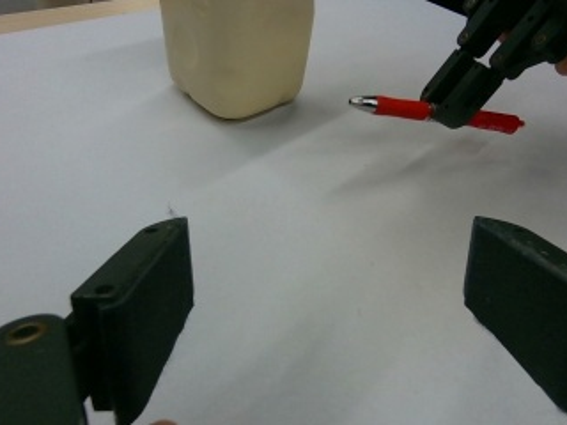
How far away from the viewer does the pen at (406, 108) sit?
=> About 23 cm from the camera.
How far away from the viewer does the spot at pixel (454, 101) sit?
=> About 23 cm from the camera.
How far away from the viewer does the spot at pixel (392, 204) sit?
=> About 24 cm from the camera.
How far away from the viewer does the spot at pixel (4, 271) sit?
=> About 18 cm from the camera.
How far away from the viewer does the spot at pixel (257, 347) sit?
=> About 17 cm from the camera.
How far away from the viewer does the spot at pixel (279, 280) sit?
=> About 19 cm from the camera.
